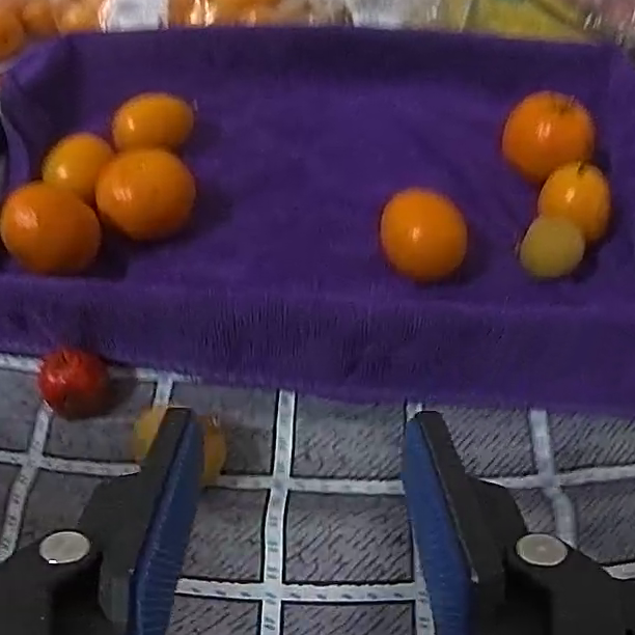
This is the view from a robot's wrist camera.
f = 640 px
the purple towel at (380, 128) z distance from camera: 31.7cm.
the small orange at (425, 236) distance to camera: 22.8cm.
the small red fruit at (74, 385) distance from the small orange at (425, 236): 13.3cm.
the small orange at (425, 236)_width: 3.2cm.
